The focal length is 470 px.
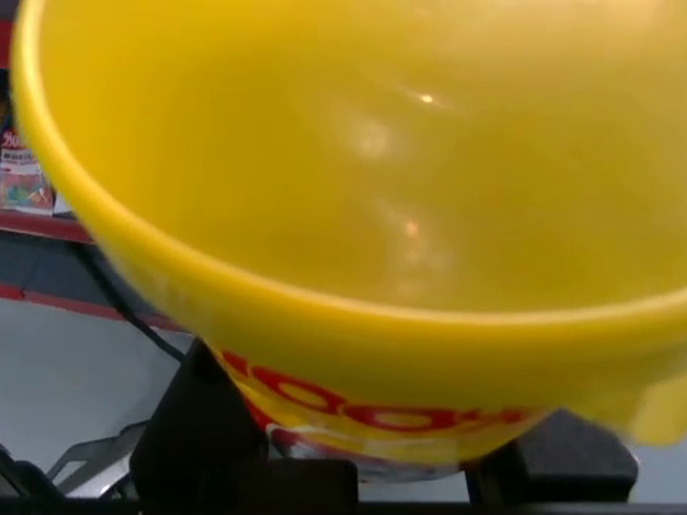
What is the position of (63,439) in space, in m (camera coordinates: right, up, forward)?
(-0.692, -0.451, 1.122)

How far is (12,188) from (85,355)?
54.9 centimetres

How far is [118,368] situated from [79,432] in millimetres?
174

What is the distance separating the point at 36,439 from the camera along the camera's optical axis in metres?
1.13

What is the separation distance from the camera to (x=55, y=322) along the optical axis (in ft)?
4.03

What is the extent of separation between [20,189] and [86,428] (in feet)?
2.08

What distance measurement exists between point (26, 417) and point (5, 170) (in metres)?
0.68

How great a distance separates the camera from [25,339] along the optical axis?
121.4 cm

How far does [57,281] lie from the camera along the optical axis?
1171 millimetres

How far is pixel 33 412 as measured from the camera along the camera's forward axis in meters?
1.15

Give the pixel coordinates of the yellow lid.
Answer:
[404, 172]

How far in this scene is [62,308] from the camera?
1.24 metres

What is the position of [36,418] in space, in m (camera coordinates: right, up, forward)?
(-0.777, -0.408, 1.145)

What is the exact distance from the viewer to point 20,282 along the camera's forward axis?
1180mm

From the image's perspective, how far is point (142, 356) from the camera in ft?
3.84
